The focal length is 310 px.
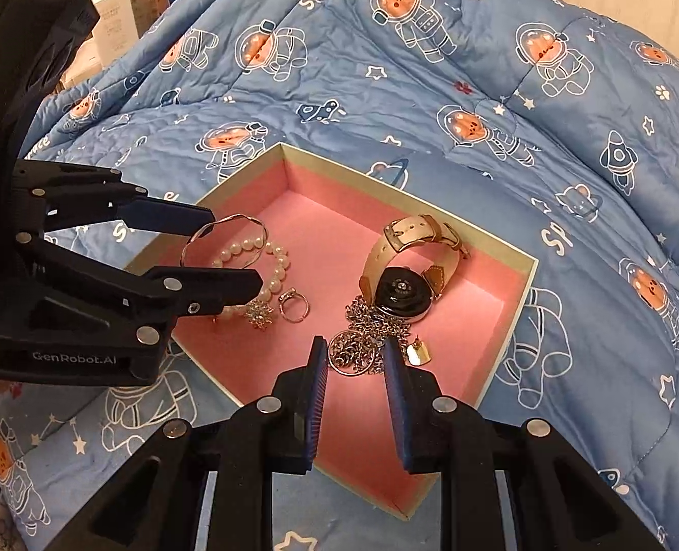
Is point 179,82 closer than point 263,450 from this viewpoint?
No

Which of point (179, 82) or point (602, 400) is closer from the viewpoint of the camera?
point (602, 400)

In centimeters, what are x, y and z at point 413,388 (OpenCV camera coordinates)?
(2.2, 3.5, 8.9)

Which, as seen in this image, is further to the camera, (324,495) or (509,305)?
(509,305)

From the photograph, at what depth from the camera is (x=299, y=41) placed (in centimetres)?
32.2

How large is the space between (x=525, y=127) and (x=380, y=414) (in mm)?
341

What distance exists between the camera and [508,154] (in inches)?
11.16

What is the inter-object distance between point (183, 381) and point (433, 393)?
15.1 centimetres

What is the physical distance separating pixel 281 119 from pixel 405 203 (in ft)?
0.72

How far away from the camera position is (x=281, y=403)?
0.08 metres

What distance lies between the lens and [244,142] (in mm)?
293

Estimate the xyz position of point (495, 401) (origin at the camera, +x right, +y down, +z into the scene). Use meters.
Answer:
(0.087, 0.073, 0.152)

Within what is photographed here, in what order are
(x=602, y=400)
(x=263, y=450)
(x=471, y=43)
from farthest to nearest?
1. (x=471, y=43)
2. (x=602, y=400)
3. (x=263, y=450)

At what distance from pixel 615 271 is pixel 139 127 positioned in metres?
0.58

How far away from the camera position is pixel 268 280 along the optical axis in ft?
0.68

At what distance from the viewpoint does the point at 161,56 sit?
351 millimetres

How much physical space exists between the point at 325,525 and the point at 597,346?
19.1cm

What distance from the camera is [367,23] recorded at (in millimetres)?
304

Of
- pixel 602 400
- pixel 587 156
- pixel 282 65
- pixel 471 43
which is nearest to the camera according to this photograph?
pixel 602 400

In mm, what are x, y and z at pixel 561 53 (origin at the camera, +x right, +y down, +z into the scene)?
(247, -249, 218)

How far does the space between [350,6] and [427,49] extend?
11.9cm

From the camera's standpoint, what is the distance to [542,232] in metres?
0.19

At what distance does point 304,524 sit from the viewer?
122 millimetres
